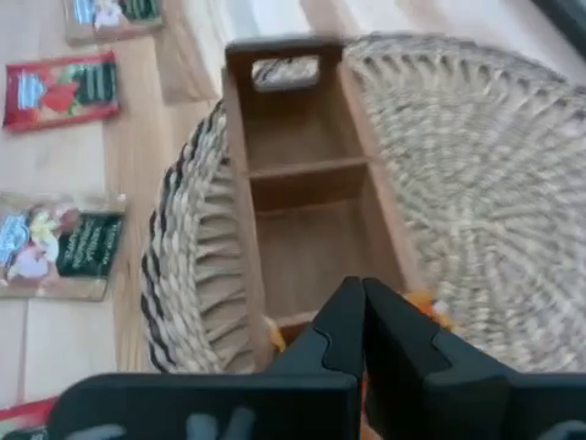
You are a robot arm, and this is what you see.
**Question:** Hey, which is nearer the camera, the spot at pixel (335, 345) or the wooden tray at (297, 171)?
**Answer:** The spot at pixel (335, 345)

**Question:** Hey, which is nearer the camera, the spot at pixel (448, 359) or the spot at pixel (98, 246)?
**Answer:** The spot at pixel (448, 359)

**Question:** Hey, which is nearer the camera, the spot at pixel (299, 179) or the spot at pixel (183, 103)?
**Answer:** The spot at pixel (299, 179)

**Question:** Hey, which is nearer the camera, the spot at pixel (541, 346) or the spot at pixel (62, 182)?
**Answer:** The spot at pixel (541, 346)

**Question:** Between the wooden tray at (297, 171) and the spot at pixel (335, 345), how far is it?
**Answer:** 5.8 inches

